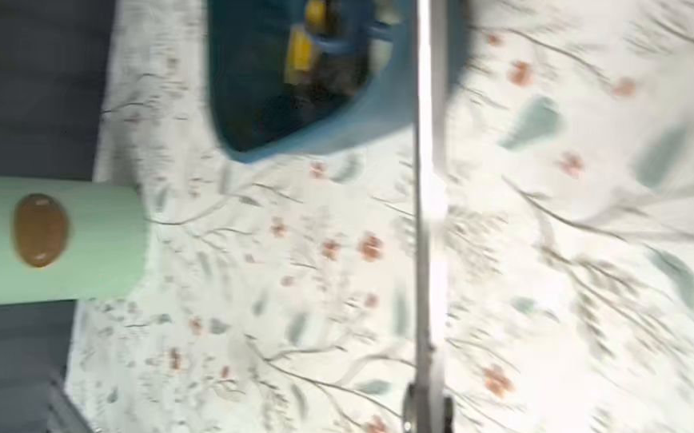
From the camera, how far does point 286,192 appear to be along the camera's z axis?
383mm

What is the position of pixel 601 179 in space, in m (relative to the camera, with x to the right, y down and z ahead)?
(0.108, -0.015, 0.213)

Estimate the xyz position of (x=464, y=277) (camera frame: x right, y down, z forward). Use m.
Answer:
(0.060, 0.028, 0.266)

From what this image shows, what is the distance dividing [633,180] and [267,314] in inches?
10.53

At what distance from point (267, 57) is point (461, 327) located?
0.679 feet

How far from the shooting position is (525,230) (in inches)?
9.45

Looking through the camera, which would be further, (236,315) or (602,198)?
(236,315)

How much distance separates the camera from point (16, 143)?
25.61 inches

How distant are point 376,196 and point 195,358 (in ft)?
0.774

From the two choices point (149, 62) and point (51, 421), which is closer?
point (149, 62)

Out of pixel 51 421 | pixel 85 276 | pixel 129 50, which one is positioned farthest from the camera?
pixel 51 421

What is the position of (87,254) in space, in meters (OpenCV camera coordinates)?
(-0.220, 0.029, 0.515)

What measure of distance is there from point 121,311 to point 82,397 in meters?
0.131

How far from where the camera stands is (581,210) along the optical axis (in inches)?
8.64

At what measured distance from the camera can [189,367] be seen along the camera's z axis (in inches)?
18.75

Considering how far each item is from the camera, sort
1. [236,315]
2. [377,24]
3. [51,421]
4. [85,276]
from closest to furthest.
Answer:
[377,24] < [236,315] < [85,276] < [51,421]

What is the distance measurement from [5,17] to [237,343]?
1.440ft

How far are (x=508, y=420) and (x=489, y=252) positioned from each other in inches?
2.85

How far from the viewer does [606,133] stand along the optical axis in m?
0.211

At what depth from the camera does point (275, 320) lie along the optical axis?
1.269ft

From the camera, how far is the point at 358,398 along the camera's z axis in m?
0.322

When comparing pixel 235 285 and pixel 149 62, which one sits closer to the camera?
pixel 235 285

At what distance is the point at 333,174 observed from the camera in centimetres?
34.6
